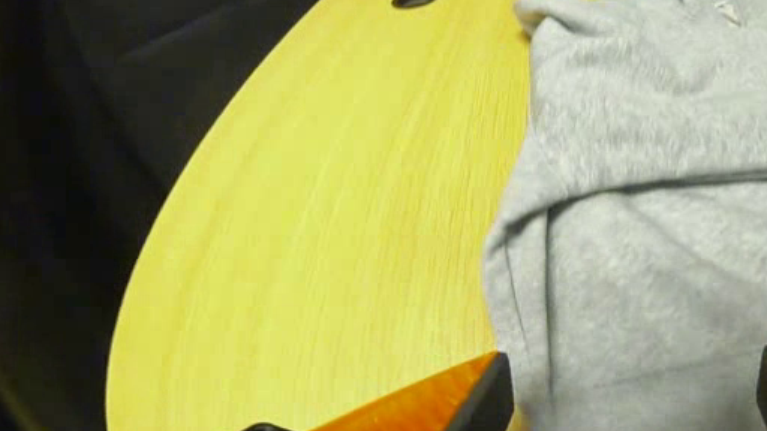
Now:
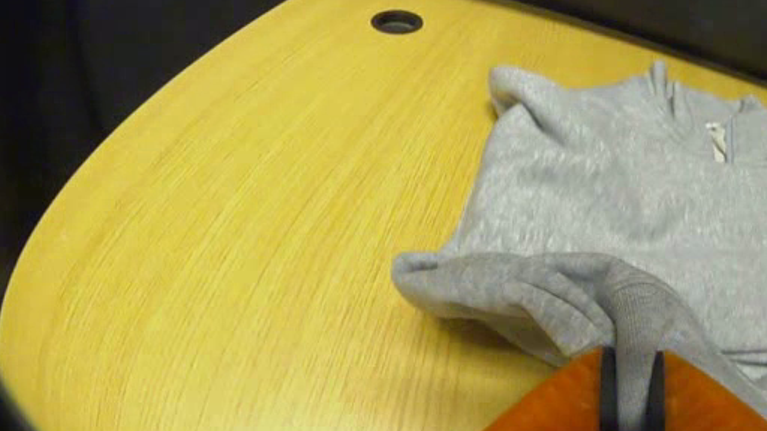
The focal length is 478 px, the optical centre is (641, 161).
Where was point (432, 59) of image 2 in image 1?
[458, 14]
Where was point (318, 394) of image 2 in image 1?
[447, 285]
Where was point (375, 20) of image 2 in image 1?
[394, 3]
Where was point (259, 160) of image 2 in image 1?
[338, 127]
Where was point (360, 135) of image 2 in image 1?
[421, 84]
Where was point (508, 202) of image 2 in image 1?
[563, 85]
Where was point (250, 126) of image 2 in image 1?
[319, 106]
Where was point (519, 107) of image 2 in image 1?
[547, 20]
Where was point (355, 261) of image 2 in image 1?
[451, 173]
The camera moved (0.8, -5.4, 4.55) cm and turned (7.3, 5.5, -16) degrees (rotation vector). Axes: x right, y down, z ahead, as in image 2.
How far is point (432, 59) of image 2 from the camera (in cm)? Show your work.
Match in image 1: (458, 14)
Lens distortion: too large to triangulate
Estimated depth ≈ 38.6 cm
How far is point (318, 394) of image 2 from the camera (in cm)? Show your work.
Match in image 1: (447, 285)
Lens distortion: too large to triangulate
Estimated depth ≈ 15.5 cm
